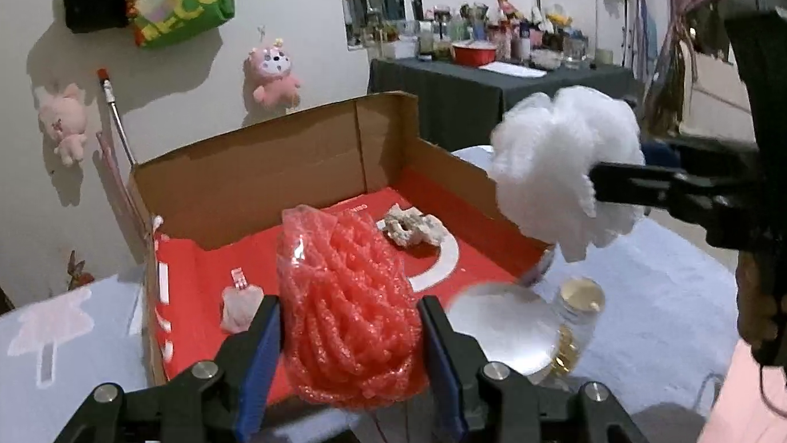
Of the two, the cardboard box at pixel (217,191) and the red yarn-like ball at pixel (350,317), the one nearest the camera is the red yarn-like ball.
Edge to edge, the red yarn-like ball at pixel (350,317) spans 4.2 cm.
